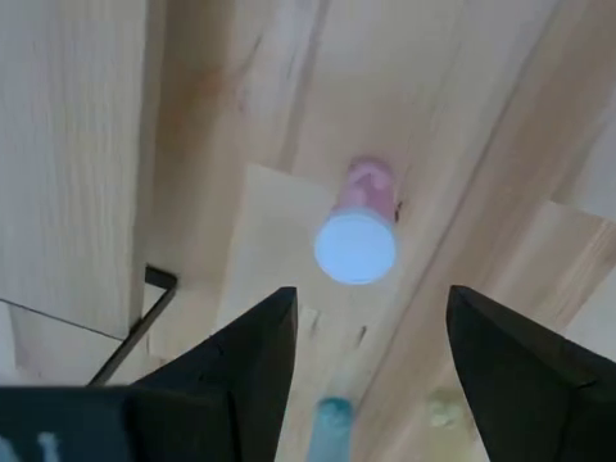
**Question:** Please report the distance between the fingertips and the round white cap.
**Answer:** 1.0 inches

